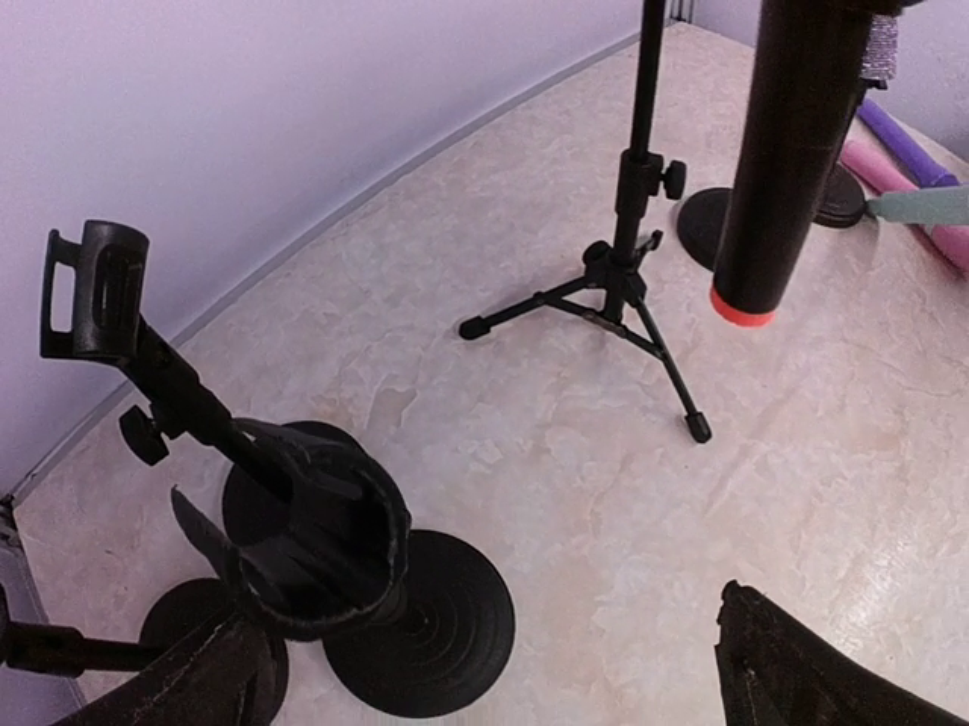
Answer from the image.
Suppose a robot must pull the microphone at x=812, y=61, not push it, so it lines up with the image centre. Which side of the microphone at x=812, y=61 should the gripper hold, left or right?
left

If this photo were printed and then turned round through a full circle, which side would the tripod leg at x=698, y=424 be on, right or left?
right

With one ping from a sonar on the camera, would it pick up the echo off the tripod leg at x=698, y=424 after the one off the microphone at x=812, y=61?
yes

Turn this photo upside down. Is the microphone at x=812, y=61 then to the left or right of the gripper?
left

